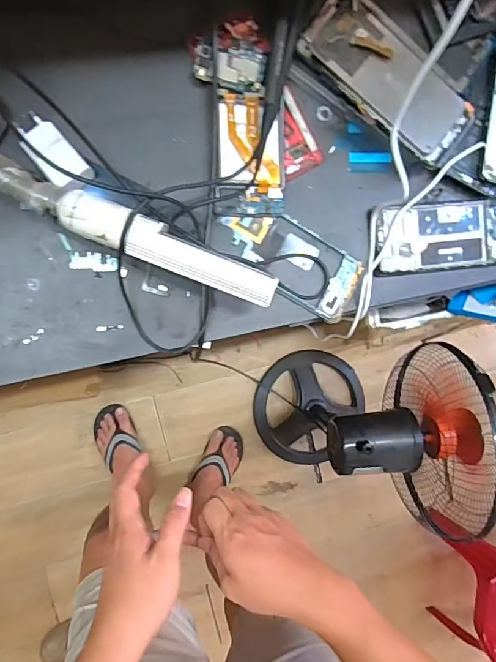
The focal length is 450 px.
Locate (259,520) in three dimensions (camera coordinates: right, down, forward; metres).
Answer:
(0.012, 0.189, 0.434)

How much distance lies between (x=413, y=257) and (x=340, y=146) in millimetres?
140

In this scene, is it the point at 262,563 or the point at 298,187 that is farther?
the point at 298,187

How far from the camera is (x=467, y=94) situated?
0.488m

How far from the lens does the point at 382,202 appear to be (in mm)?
484

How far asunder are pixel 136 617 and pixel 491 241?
0.517 meters

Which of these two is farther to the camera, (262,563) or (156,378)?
(156,378)

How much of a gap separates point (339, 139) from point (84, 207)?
0.884ft

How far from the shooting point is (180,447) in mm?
1228

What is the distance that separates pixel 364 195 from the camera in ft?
1.587

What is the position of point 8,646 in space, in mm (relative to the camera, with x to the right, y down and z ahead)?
(-606, 799, 1098)

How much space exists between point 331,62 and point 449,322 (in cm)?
70.7

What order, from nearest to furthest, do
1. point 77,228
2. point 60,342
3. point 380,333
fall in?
point 77,228
point 60,342
point 380,333

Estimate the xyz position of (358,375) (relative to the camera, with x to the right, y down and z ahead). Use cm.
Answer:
(32.3, 13.2, 128.1)

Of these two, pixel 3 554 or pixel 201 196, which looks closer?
pixel 201 196

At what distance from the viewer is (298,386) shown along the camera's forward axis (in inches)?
49.07

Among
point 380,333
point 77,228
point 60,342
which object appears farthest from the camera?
point 380,333

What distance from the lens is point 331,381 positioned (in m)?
1.269

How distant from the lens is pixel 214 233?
45.3cm

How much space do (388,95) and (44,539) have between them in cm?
124.3

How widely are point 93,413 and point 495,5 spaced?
3.644ft

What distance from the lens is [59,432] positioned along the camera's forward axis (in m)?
1.174

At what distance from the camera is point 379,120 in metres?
0.447
